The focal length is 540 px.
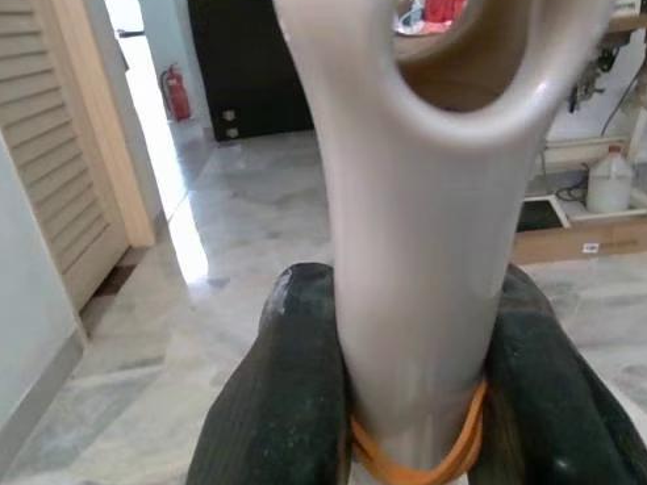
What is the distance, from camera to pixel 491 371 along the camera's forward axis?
66 millimetres

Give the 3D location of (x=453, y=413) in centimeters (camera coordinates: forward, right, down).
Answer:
(7.0, 1.7, 2.3)

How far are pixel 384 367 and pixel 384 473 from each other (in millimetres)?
19

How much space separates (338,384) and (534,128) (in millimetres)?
36

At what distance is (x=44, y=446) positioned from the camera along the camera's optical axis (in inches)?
49.63

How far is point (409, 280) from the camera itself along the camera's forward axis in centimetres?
5.9

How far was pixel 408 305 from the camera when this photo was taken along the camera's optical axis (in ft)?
0.199

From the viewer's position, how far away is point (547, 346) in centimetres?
6.5

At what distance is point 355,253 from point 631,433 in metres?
0.038

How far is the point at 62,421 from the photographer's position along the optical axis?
1335mm

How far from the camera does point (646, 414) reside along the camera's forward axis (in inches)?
42.68

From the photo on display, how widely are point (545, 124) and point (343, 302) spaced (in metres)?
0.032

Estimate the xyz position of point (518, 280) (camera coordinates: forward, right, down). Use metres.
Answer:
(0.080, 0.030, 0.006)

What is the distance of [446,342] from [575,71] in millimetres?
35

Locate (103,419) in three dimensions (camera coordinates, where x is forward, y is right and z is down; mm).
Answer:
(1314, -526, 426)

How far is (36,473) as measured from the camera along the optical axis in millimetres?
1186

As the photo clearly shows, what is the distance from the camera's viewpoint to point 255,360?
0.067 meters
